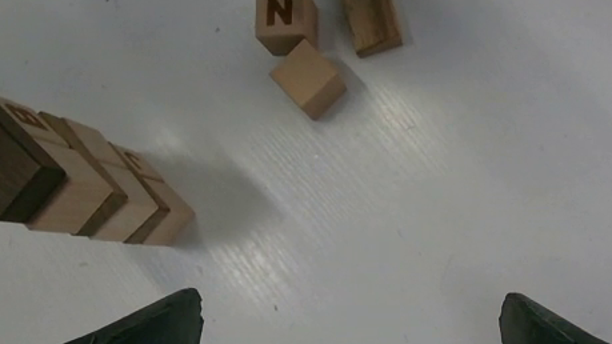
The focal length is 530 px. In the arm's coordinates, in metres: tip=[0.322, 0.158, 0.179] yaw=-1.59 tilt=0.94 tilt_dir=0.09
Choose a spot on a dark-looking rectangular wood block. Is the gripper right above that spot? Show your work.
Dark-looking rectangular wood block: at (3, 167)
Where the gripper would land: (405, 285)
Offset right in the picture: about -0.149 m
Offset up in the picture: about 0.051 m
Picture right, in the arm's axes = (cos(yaw), sin(yaw)) = (cos(-1.59), sin(-1.59)) = (-0.019, -1.000)
Picture up, in the arm's axes = (-sin(yaw), cos(yaw)) = (1.000, -0.019)
Move = offset right * picture right + offset up * picture up = -0.149 * (-0.019, -1.000) + 0.051 * (1.000, -0.019) = (0.054, 0.148) m
New position = tip + move = (0.322, 0.158) + (0.054, 0.148) = (0.376, 0.306) m
Distance to move = sqrt(0.054^2 + 0.148^2) = 0.158 m
Lined up (within 0.02 m)? 0.158 >= 0.02, so no
